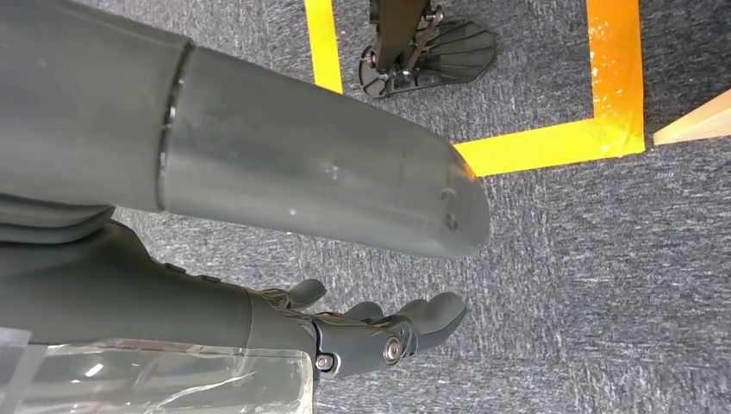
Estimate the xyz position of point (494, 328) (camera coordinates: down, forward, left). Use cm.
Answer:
(19.1, 60.8, -21.4)

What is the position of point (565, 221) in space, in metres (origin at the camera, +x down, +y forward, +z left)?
(0.014, 0.550, -0.299)

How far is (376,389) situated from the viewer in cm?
71.8

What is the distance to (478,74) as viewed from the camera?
1.909ft

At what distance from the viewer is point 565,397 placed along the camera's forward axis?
0.56 m

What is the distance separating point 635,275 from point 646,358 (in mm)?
118

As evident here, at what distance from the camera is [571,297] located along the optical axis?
552 mm

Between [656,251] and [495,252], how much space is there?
0.694ft

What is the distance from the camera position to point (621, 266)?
1.708ft

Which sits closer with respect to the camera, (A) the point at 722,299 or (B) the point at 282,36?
(A) the point at 722,299

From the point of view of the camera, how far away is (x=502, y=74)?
1.888 ft

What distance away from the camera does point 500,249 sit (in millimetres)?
595

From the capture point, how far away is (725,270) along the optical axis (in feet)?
1.55

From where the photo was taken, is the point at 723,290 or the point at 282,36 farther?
the point at 282,36

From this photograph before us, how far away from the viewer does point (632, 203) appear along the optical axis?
0.51 m

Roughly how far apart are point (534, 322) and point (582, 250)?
0.435 ft

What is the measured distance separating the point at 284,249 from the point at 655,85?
2.252 feet

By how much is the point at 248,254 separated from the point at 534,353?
60.7 cm

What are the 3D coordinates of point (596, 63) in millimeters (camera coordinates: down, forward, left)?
(-210, 519, -327)

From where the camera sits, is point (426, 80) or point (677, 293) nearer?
point (677, 293)

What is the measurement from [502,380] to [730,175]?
42.4cm
